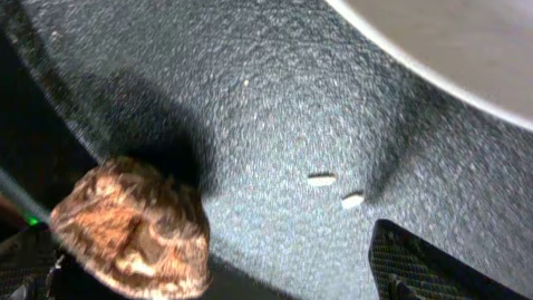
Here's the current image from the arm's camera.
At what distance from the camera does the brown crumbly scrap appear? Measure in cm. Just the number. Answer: 9.8
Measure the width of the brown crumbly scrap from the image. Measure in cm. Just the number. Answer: 4.2
